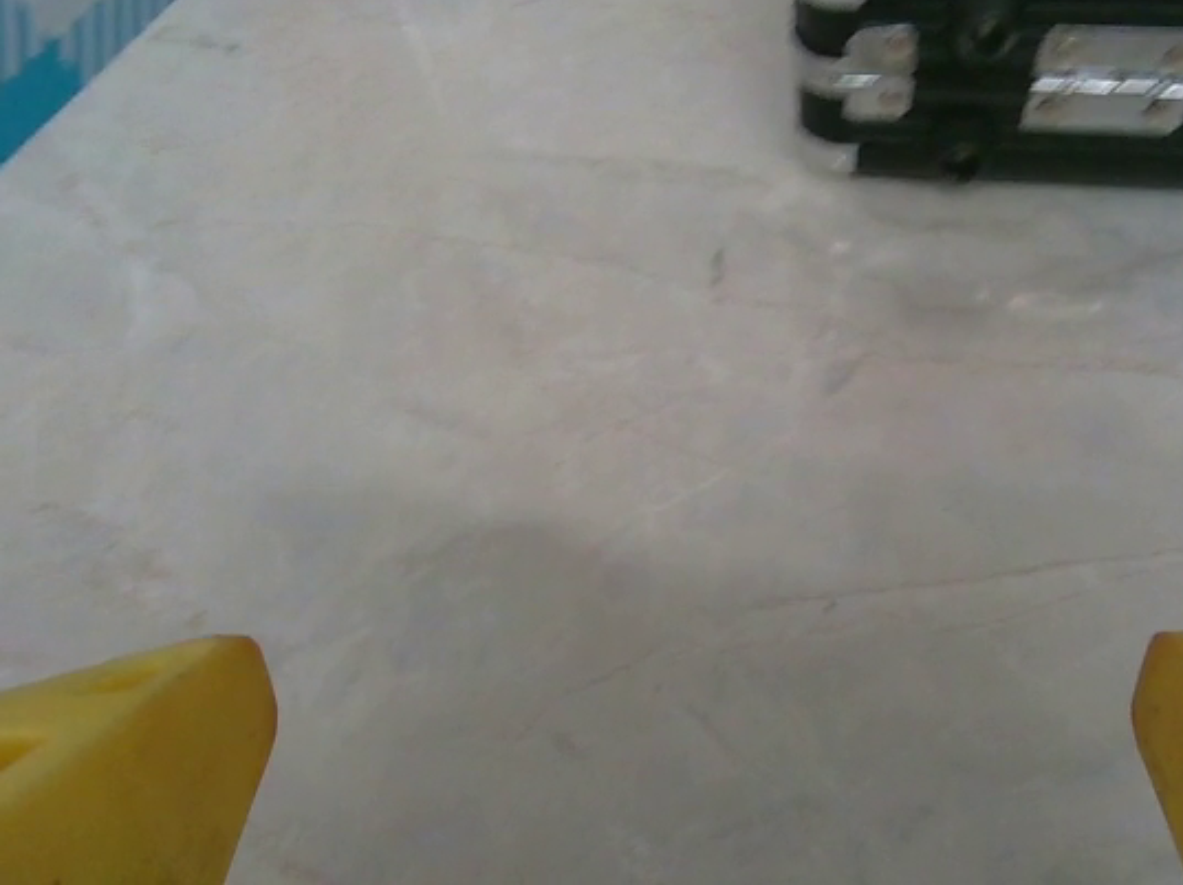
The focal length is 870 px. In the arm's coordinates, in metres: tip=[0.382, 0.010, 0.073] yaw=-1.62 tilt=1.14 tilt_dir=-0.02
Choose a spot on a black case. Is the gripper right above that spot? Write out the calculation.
Black case: at (1124, 5)
Spot straight below the gripper: (723, 802)
Offset right in the picture ≈ 0.081 m
Offset up in the picture ≈ 0.120 m
Picture right, in the arm's axes = (cos(yaw), sin(yaw)) = (cos(-1.62), sin(-1.62)) = (-0.049, -0.999)
Picture up, in the arm's axes = (-sin(yaw), cos(yaw)) = (0.999, -0.049)
Move = offset right × picture right + offset up × picture up = 0.081 × (-0.049, -0.999) + 0.120 × (0.999, -0.049) = (0.116, -0.087) m
New position = tip + move = (0.382, 0.010) + (0.116, -0.087) = (0.498, -0.077) m
Distance to move = √(0.116² + (-0.087)²) = 0.145 m
Lined up (within 0.02 m)? 0.145 ≥ 0.02, so no
